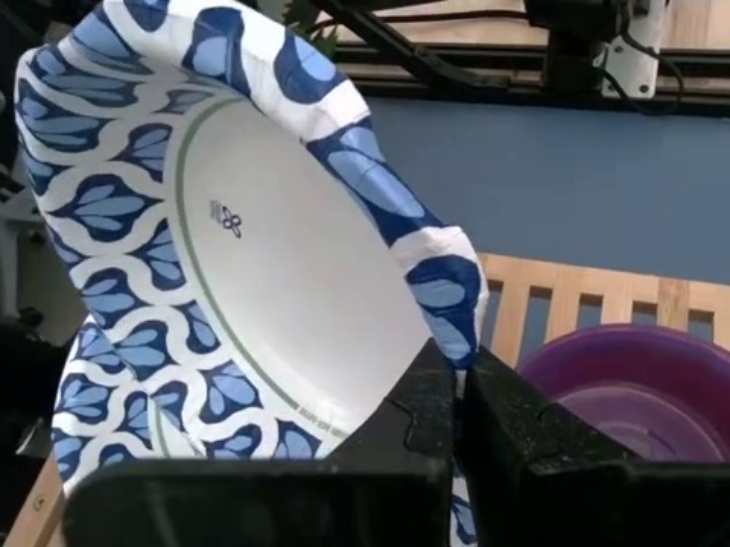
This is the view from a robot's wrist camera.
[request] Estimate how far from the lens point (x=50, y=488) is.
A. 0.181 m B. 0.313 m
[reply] B
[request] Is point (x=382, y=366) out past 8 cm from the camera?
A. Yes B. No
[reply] A
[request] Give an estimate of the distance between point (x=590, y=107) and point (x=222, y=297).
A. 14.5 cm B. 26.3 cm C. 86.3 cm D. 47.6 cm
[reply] D
